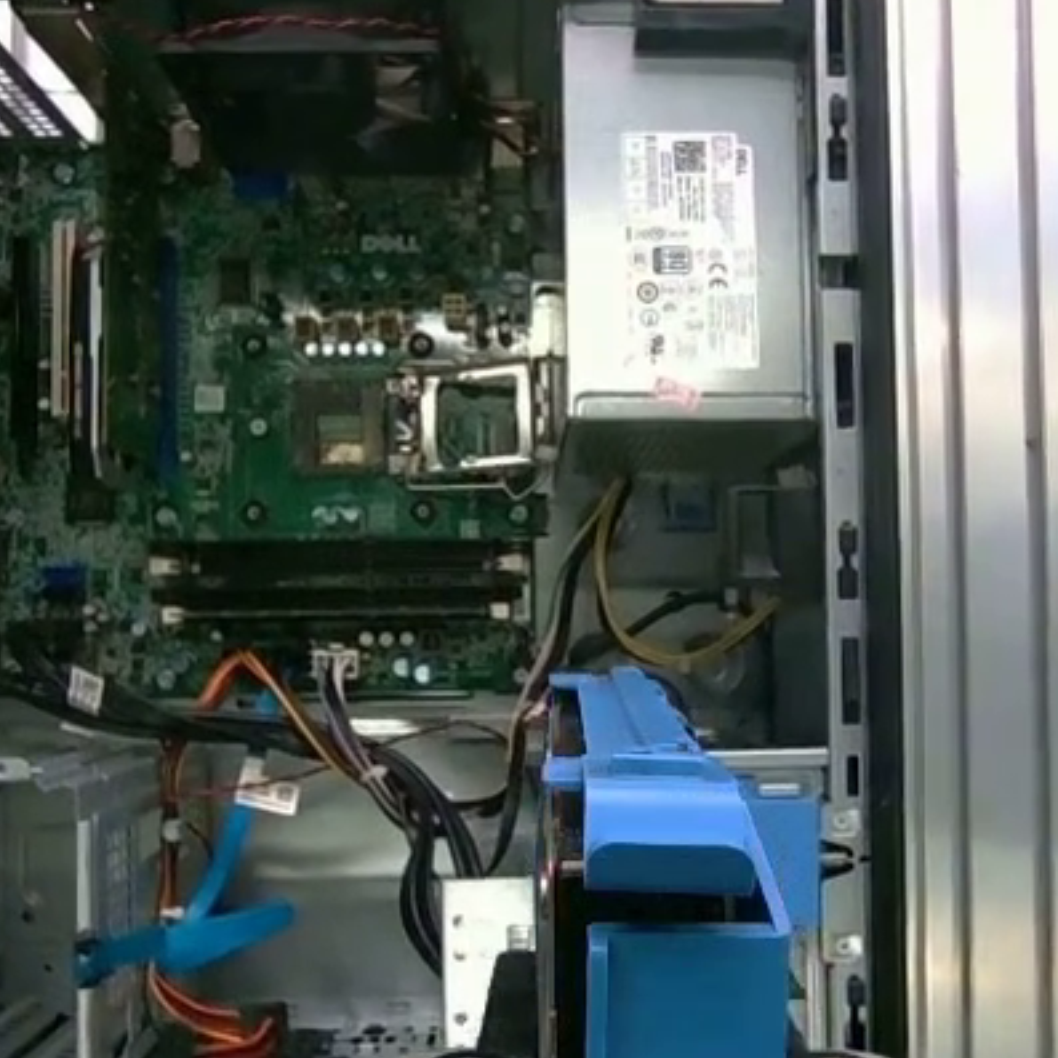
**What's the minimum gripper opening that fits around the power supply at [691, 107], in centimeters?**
roughly 7.7 centimeters

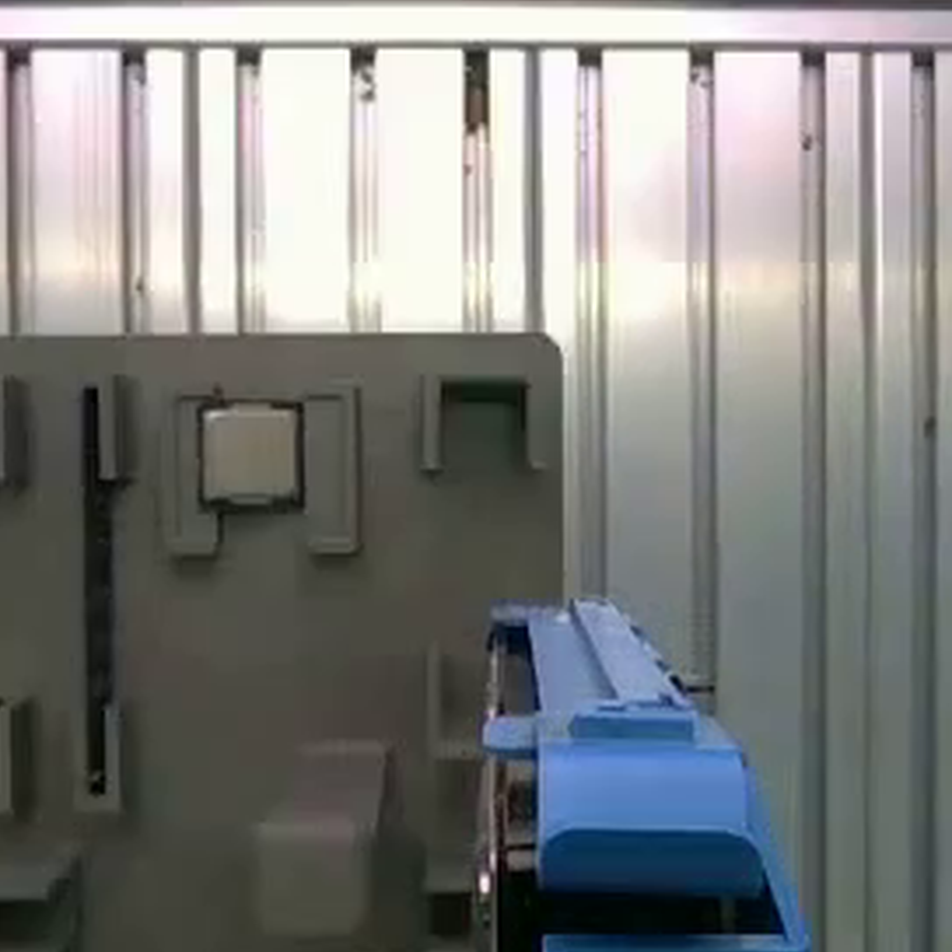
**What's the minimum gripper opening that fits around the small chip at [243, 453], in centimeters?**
roughly 3.3 centimeters

